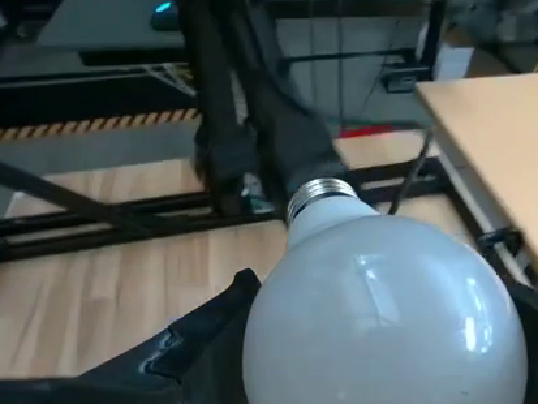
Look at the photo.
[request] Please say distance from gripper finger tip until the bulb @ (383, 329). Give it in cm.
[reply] The bulb @ (383, 329) is 3.6 cm away.
